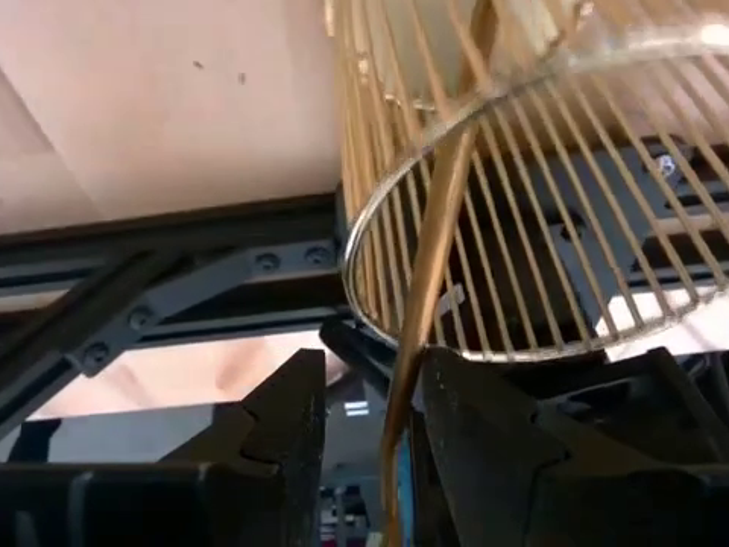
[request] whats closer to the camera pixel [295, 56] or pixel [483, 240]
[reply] Pixel [295, 56] is nearer.
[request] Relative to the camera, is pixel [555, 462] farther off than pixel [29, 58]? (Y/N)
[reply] N
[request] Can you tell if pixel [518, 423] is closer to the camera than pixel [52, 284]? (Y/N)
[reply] Y
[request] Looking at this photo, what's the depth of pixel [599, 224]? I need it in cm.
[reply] Its depth is about 18.7 cm.
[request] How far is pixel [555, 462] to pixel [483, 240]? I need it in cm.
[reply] It's about 13.0 cm.
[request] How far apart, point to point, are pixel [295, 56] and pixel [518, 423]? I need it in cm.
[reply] I get 13.5 cm.
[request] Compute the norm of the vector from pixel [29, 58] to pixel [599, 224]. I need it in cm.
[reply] About 20.3 cm apart.
